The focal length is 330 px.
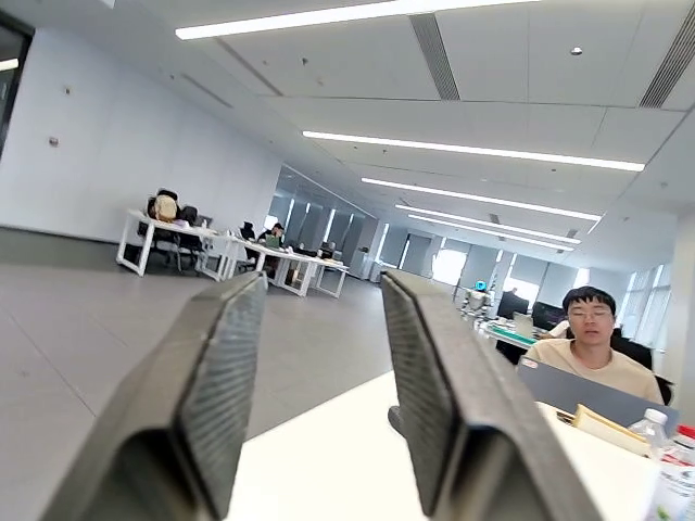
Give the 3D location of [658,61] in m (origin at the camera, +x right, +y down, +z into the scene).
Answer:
(1.973, -1.301, 1.994)

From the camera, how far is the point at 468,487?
67 millimetres

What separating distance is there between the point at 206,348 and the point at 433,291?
0.05 m

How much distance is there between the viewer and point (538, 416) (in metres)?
0.06

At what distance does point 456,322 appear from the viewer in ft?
0.23

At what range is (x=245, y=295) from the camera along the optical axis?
8.2 cm

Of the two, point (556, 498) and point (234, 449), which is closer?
point (556, 498)

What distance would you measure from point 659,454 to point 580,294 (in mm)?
922

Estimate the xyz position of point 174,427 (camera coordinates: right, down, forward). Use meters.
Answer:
(-0.031, 0.029, 0.061)

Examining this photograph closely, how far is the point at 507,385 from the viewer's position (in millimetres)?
66

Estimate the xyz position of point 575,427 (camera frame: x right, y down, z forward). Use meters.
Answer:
(0.627, 0.420, 0.883)

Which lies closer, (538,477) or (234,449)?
(538,477)

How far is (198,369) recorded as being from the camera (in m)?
0.07

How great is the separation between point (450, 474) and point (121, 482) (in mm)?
62

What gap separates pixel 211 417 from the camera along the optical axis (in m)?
0.07

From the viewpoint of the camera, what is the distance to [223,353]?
0.07m

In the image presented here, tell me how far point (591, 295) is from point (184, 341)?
1.88 metres

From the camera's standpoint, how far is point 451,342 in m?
0.07

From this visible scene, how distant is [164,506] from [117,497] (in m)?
0.01
